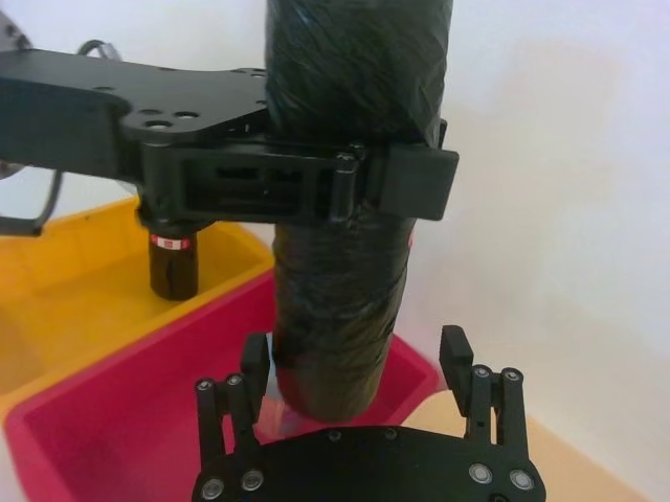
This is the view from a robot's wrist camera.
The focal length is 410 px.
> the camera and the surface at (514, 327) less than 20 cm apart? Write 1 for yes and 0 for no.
0
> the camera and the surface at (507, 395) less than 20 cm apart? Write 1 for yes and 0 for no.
1
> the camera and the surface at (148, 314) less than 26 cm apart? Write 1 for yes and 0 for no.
0
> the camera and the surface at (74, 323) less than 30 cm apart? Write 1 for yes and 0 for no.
0
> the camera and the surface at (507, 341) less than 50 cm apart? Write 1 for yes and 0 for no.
1
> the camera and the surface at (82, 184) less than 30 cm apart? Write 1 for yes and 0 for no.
0
